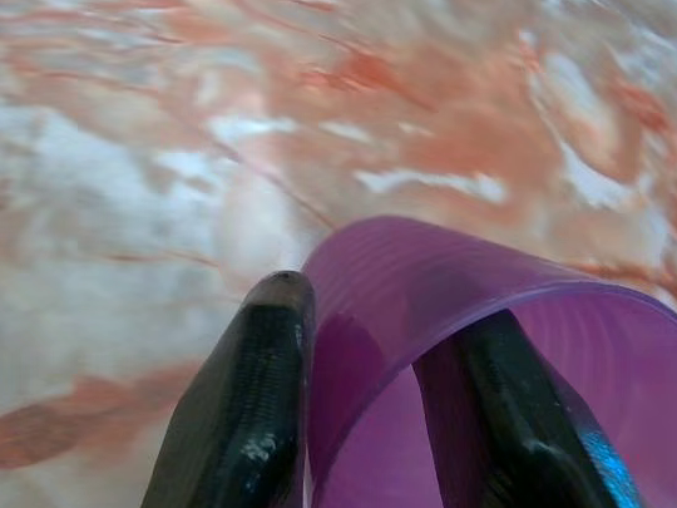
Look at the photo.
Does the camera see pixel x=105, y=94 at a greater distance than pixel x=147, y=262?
Yes.
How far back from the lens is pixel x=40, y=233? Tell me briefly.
It's about 6.6 inches away.
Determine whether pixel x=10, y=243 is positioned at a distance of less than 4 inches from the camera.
No.
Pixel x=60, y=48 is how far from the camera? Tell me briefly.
8.2 inches, roughly.
